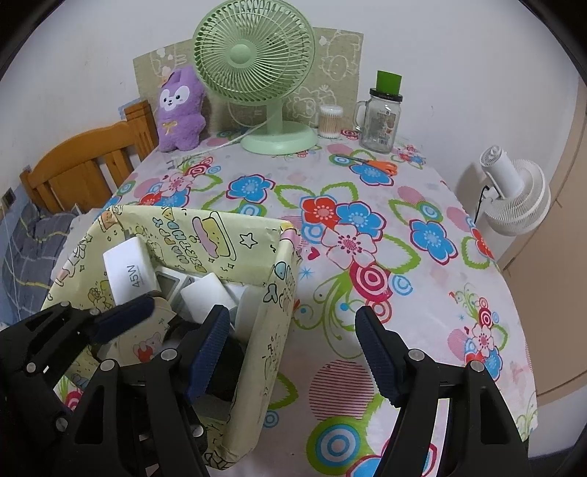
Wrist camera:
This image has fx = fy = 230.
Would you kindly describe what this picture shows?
A black gripper is at a table with a colourful floral covering, where an open patterned box holds several white items, with fans, a purple plush toy and a wooden chair also in view.
What is the distance between the camera and the surface at 386,364? [centimeters] Roughly is fine.
7
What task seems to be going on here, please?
The gripper seems to be reaching into a patterned box to pick up or put down an item.
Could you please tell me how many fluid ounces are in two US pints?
There are 32 US fluid ounces in two US pints.
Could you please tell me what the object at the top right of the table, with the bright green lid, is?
A clear jar or bottle
